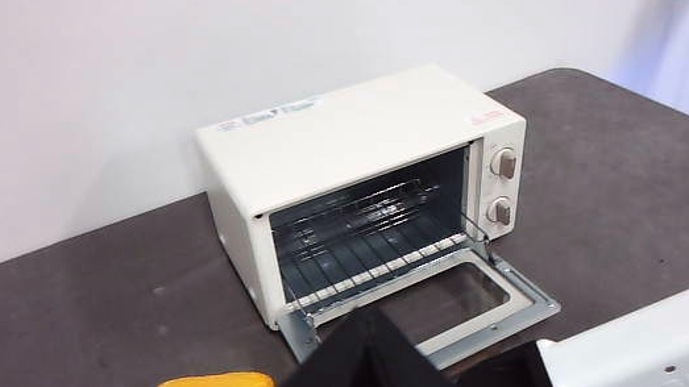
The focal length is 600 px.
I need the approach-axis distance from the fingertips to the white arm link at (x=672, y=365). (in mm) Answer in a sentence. The along-axis distance from the fingertips to the white arm link at (x=672, y=365) works out to 232 millimetres.
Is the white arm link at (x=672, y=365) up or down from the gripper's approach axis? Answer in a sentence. To aim directly at the white arm link at (x=672, y=365), the end effector must shift, in its own frame, down.
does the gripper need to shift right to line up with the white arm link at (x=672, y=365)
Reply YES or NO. YES.
